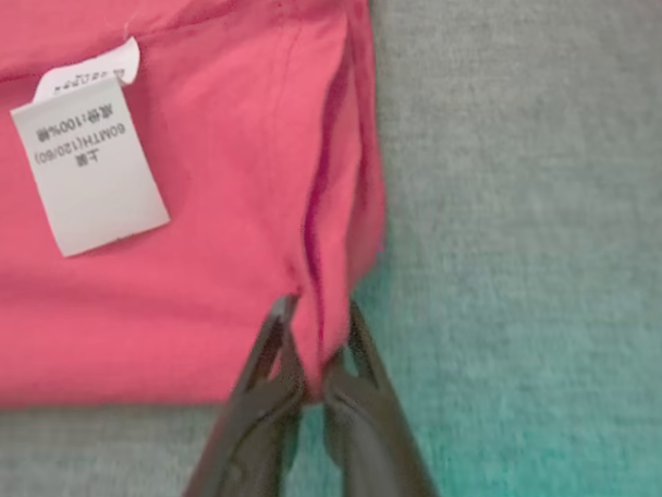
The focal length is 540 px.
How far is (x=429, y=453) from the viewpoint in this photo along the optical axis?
9.5cm

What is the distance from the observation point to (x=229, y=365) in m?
0.099

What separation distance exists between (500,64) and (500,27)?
0.044ft

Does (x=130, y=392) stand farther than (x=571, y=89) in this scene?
No

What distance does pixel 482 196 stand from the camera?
118mm

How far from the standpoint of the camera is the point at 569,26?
0.455 ft

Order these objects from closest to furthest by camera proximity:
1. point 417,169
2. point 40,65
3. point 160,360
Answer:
point 160,360, point 417,169, point 40,65

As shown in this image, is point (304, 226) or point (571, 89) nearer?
point (304, 226)

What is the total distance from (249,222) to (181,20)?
2.77 inches

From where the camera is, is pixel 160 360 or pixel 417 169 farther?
pixel 417 169

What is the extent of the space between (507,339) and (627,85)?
70mm

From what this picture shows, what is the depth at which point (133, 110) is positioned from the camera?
132 mm

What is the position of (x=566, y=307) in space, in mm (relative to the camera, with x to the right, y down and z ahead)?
(45, 11, 104)

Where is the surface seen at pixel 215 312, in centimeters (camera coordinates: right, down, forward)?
(-2.3, 1.2, 10.4)

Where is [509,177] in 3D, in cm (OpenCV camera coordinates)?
(3.9, -1.6, 11.9)

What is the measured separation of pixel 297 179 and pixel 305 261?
0.059 feet

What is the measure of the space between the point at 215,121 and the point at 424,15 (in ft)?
0.212

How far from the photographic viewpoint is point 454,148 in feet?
0.408

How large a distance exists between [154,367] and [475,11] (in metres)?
0.121

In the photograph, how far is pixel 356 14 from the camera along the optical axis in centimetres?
14.3

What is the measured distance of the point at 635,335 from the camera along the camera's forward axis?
0.101 metres

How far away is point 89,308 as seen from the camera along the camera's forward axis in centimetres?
10.8

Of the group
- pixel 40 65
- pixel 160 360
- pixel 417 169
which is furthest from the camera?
pixel 40 65
